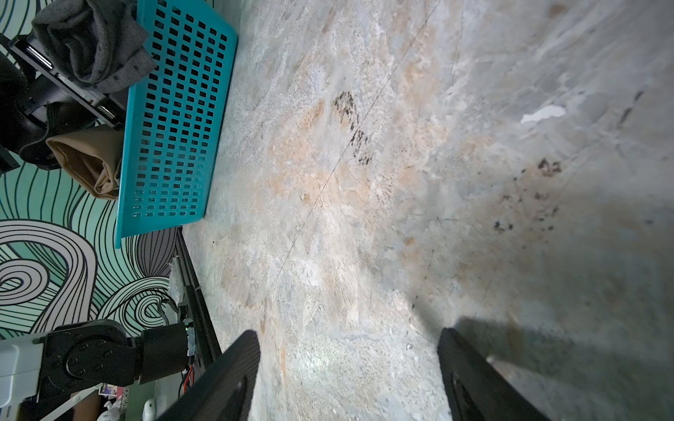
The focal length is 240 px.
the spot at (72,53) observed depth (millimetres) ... 236
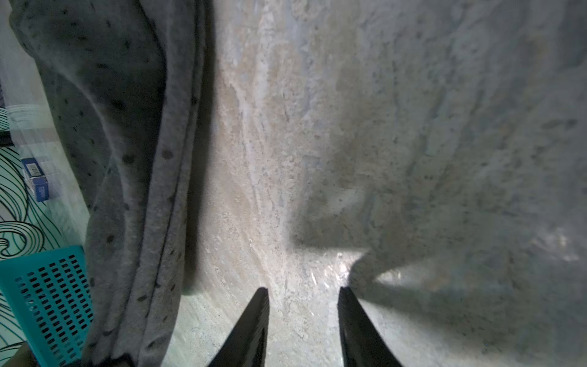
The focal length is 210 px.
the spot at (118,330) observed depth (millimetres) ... 138
